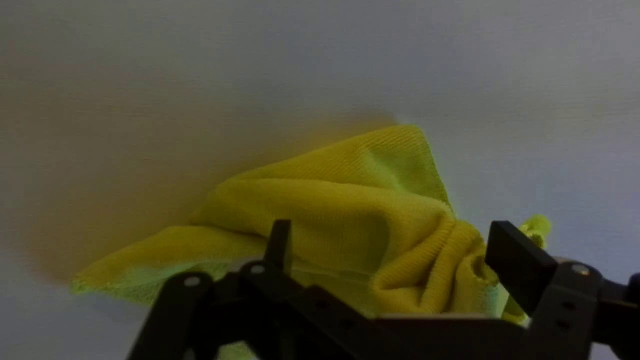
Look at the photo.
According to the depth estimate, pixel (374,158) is 20 centimetres from the camera.
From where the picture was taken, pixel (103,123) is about 19 centimetres away.
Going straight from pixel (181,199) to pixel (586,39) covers 24 centimetres.
